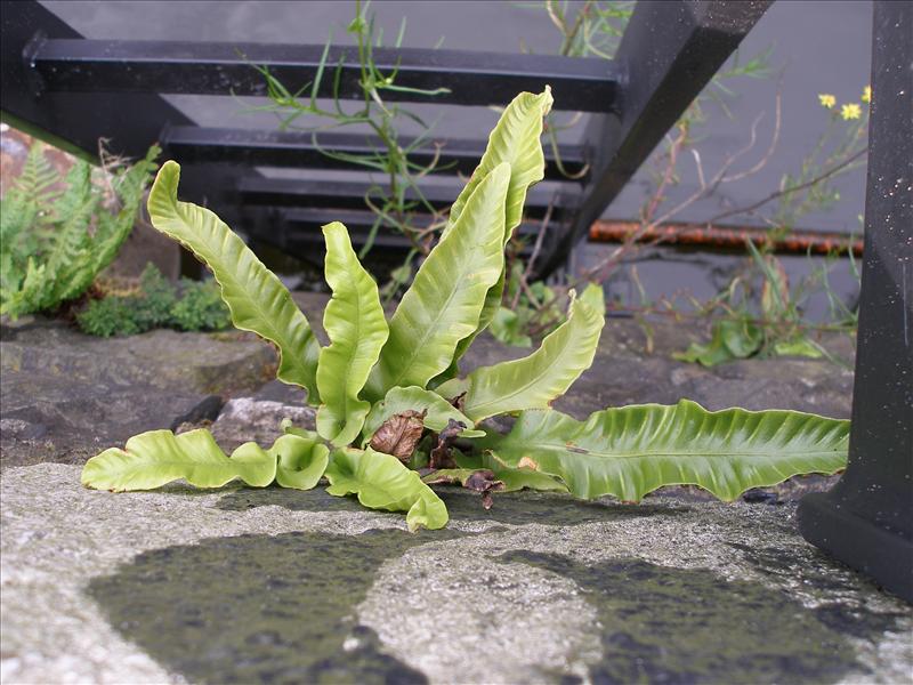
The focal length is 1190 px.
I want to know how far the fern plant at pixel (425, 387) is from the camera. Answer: 61.8 centimeters
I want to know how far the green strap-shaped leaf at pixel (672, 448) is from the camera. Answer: 58.9 centimeters
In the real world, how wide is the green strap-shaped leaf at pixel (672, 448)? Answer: 3.7 centimeters
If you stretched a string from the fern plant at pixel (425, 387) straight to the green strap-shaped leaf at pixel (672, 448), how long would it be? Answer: 13.0 centimeters
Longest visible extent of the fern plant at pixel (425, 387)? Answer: 36.2 centimeters
